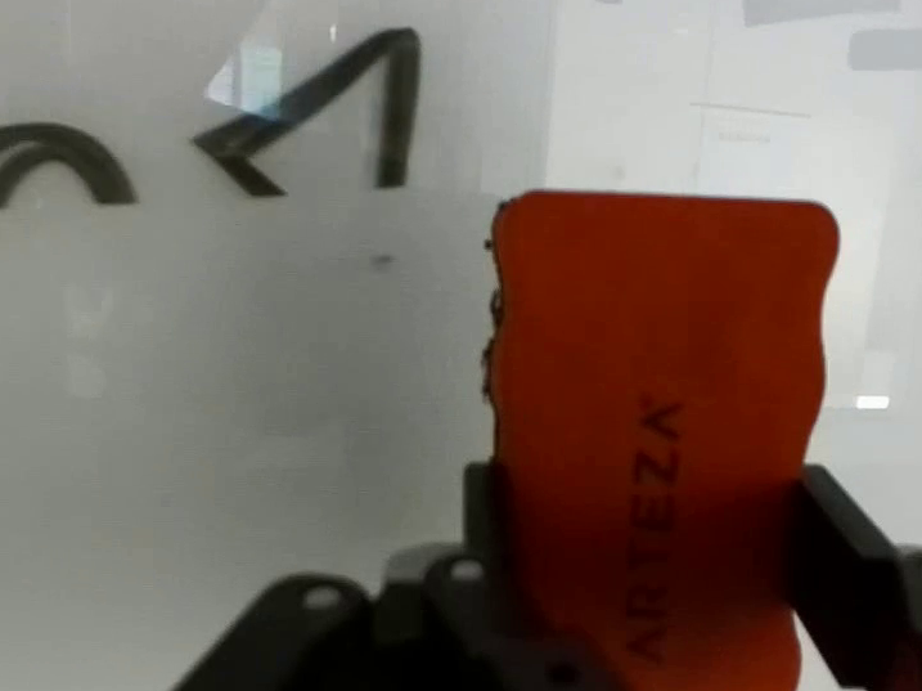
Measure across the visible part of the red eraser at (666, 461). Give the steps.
Actual size ≈ 5.0 cm
Edges: (493, 454), (802, 468)
Size in the image = √((802 - 493)² + (468 - 454)²) = 309 px
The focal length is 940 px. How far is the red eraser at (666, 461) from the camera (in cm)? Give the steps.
Depth = focal length · actual size / size in the image = 940 · 5.0 / 309 = 15.2 cm
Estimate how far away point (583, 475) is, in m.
0.154
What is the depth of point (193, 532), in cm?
22.7
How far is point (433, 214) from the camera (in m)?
0.222
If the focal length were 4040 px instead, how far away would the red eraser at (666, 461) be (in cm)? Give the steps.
Depth = focal length · actual size / size in the image = 4040 · 5.0 / 309 = 65.4 cm
